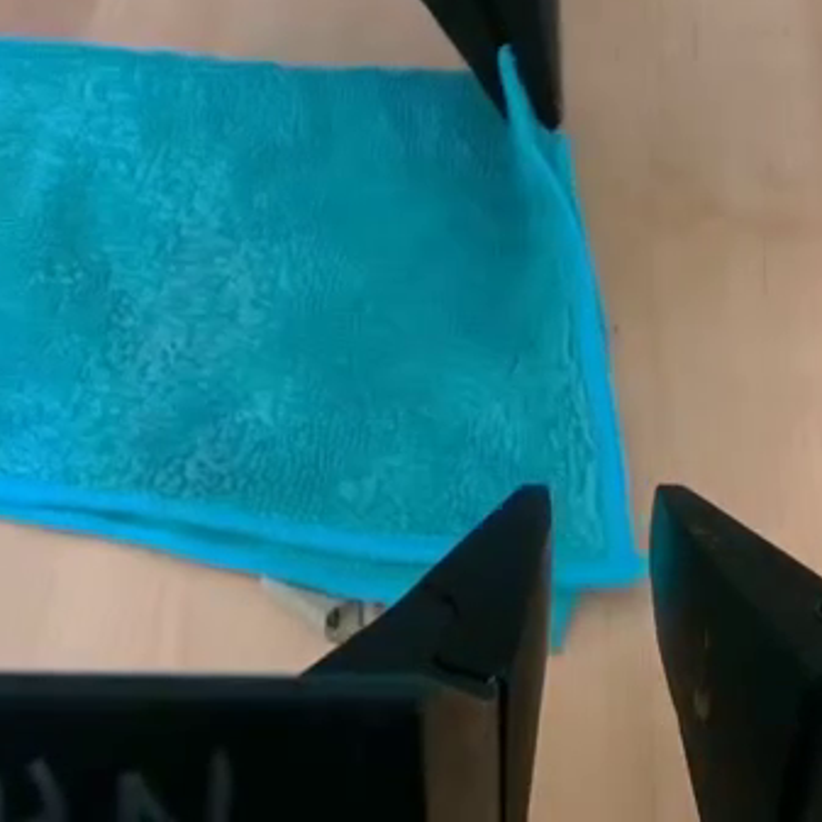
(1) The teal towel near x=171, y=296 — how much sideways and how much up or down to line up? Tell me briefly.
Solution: Go 4.2 in to the left and 0.3 in up.
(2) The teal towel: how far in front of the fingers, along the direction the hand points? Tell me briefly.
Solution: That'd be 4.3 in.
